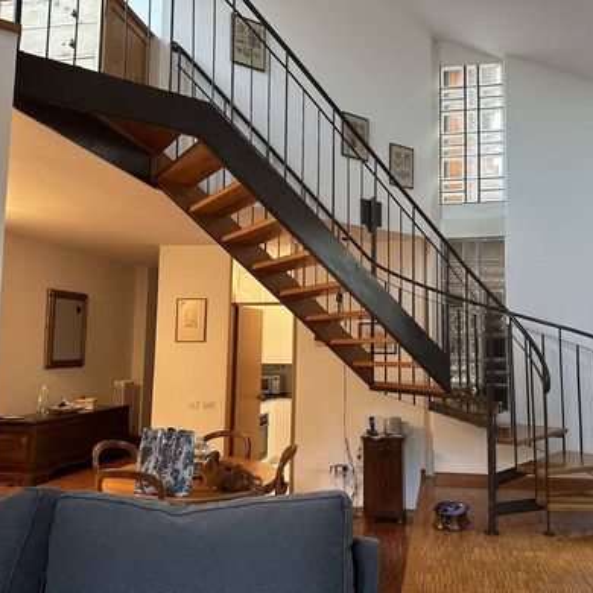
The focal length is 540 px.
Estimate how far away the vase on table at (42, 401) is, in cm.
616.8
